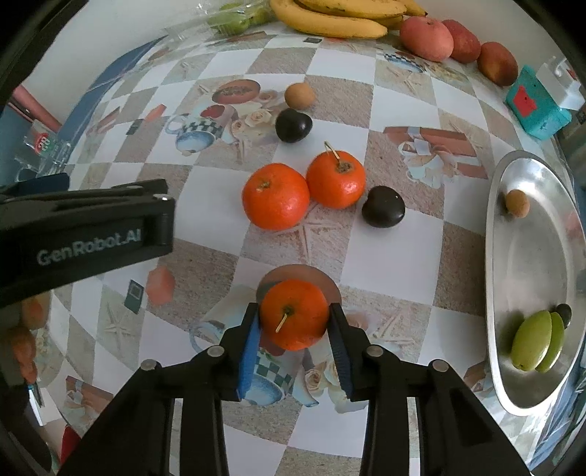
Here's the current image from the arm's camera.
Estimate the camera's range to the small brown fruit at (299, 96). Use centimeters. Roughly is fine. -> 15 cm
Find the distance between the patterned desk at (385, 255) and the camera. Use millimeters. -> 137 mm
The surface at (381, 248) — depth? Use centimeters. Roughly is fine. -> 14 cm
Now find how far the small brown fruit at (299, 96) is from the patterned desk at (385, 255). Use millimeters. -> 138 mm
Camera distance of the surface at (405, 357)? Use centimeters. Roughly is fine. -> 12 cm
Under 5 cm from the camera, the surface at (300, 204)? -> no
